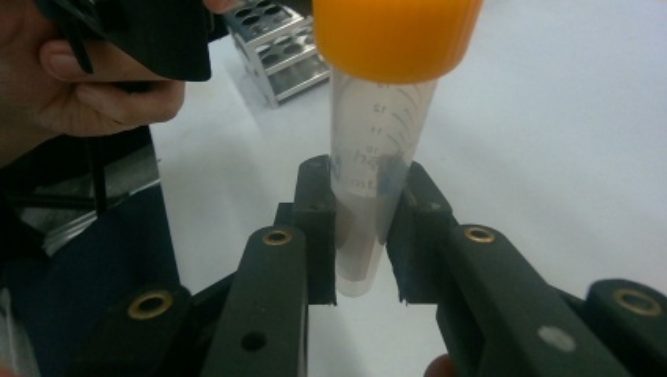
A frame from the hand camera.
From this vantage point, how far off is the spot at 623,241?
around 19.3 cm
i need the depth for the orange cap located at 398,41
around 4.5 cm
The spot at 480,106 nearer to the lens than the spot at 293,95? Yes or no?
yes
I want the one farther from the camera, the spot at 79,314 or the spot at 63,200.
the spot at 63,200
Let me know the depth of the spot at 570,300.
around 6.5 cm
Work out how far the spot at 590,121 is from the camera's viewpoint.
around 25.2 cm
